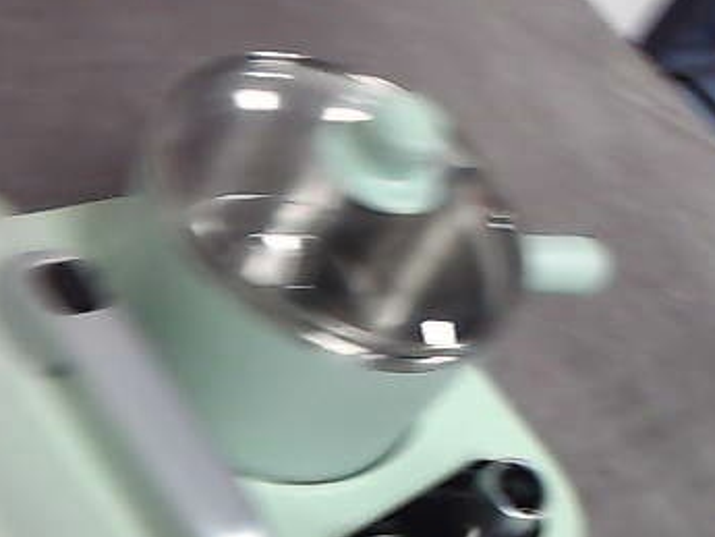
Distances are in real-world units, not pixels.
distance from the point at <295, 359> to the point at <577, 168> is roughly 51.3cm
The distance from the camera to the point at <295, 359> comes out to 33.4cm.
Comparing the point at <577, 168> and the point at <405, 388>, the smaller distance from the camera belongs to the point at <405, 388>.
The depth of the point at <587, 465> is 55.2cm.
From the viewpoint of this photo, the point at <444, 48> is 82.2cm away.
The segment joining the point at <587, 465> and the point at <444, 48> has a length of 41.3cm.
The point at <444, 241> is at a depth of 40.2cm.
